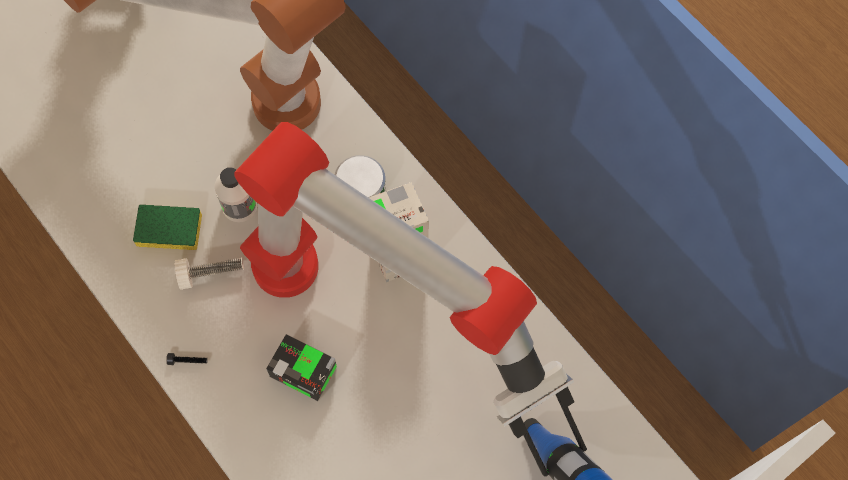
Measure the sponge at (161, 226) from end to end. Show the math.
Actual span: about 10.4 cm
Edges: (135, 225), (199, 229)
Span in the image = sqrt((199 - 135)^2 + (229 - 225)^2) = 64 px
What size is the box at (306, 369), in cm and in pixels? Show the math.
Actual span: about 9.3 cm
Edges: (274, 354), (328, 380)
Span in the image = sqrt((328 - 274)^2 + (380 - 354)^2) = 60 px
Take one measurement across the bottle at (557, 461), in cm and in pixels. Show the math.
Actual span: about 5.4 cm
Edges: (548, 471), (574, 444)
Span in the image = sqrt((574 - 548)^2 + (471 - 444)^2) = 37 px
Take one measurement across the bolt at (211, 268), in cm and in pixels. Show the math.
Actual span: about 10.7 cm
Edges: (176, 275), (242, 262)
Span in the image = sqrt((242 - 176)^2 + (275 - 262)^2) = 67 px
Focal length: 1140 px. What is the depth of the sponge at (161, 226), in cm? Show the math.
Depth = focal length * actual span / span in the image = 1140 * 10.4 / 64 = 185.2 cm
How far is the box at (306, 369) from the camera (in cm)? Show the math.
Depth = focal length * actual span / span in the image = 1140 * 9.3 / 60 = 176.7 cm
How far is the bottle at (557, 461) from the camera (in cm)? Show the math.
Depth = focal length * actual span / span in the image = 1140 * 5.4 / 37 = 166.4 cm
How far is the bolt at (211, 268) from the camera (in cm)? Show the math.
Depth = focal length * actual span / span in the image = 1140 * 10.7 / 67 = 182.1 cm
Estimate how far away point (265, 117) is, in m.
1.919
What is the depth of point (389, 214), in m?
1.465
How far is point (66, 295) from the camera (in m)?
2.476
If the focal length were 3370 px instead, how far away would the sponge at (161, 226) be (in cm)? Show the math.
Depth = focal length * actual span / span in the image = 3370 * 10.4 / 64 = 547.6 cm
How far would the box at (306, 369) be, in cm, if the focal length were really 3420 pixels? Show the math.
Depth = focal length * actual span / span in the image = 3420 * 9.3 / 60 = 530.1 cm
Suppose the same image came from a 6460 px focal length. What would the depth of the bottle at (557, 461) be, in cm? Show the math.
Depth = focal length * actual span / span in the image = 6460 * 5.4 / 37 = 942.8 cm
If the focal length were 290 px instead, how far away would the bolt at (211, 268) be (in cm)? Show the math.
Depth = focal length * actual span / span in the image = 290 * 10.7 / 67 = 46.3 cm
